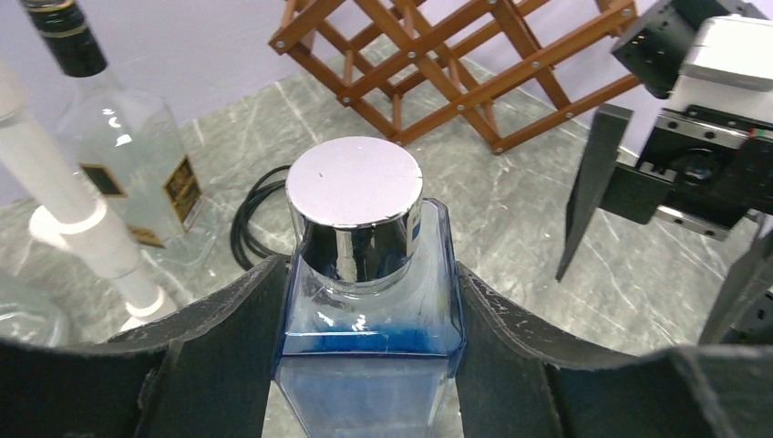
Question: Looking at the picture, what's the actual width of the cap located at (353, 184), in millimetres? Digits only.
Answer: 30

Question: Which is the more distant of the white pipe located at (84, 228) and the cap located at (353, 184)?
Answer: white pipe

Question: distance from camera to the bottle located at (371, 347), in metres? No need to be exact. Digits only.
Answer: 0.10

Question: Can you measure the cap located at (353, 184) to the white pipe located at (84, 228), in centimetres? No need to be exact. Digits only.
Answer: 26

